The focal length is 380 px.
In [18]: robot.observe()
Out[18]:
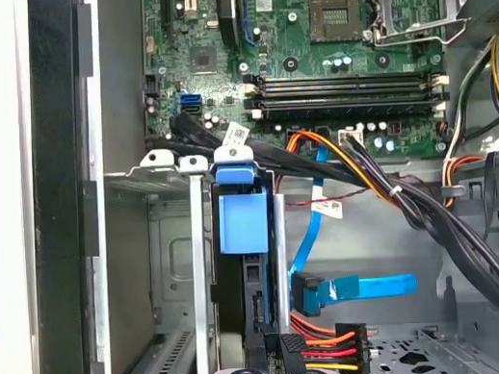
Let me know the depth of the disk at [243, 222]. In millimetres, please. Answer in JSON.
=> {"value_mm": 170}
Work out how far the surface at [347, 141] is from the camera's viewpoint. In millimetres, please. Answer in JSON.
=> {"value_mm": 285}
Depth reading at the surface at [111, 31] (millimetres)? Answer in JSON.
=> {"value_mm": 248}
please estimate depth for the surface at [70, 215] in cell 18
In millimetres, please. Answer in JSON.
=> {"value_mm": 155}
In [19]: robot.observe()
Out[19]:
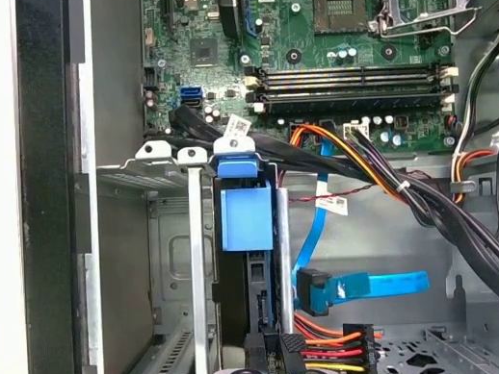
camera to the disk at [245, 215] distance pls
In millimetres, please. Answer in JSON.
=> {"value_mm": 161}
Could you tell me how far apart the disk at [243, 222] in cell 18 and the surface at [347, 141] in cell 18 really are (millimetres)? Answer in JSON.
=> {"value_mm": 146}
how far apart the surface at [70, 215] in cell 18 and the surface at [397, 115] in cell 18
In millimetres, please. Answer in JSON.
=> {"value_mm": 260}
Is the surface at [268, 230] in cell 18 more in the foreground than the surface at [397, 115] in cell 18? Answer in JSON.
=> {"value": true}
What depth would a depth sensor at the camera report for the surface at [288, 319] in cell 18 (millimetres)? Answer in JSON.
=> {"value_mm": 178}
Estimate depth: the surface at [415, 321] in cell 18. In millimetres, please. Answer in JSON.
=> {"value_mm": 321}
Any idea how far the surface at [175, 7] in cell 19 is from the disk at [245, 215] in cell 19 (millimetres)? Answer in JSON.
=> {"value_mm": 226}
